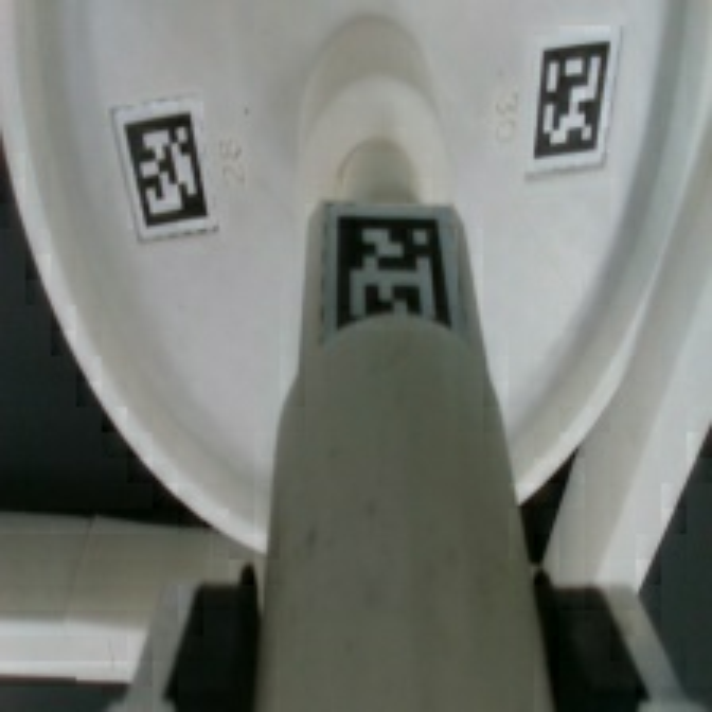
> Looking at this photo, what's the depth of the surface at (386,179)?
about 4.9 inches
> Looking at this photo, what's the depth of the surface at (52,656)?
about 8.0 inches
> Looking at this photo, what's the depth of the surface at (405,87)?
about 5.0 inches
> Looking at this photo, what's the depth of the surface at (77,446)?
about 7.9 inches
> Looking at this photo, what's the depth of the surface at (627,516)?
about 7.3 inches
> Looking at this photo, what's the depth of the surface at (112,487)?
about 8.2 inches
